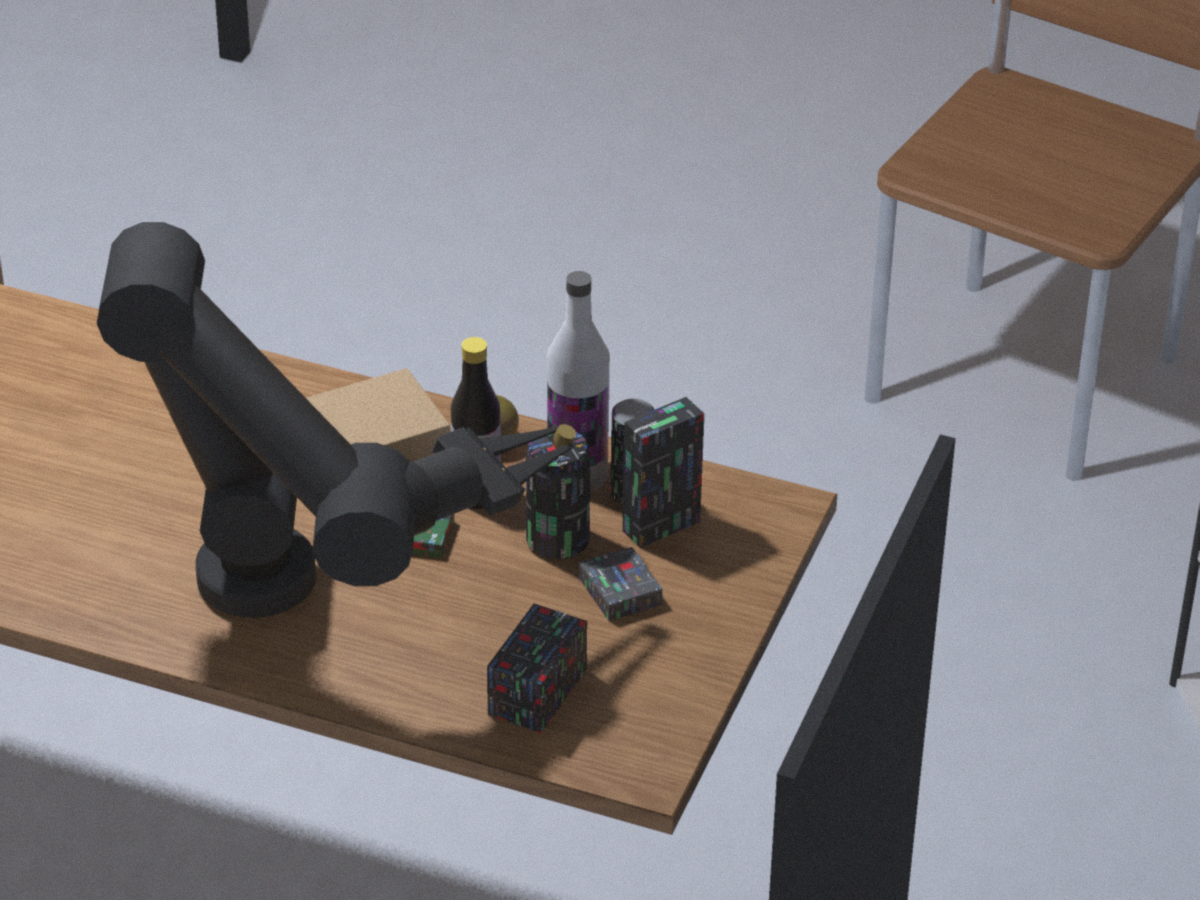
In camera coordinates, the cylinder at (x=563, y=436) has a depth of 3.69 meters.
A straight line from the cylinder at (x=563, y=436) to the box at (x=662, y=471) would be 0.19 meters long.
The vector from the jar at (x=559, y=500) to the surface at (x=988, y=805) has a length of 1.23 meters.
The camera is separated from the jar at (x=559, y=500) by 3.81 meters.
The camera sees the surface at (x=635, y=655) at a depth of 3.74 meters.
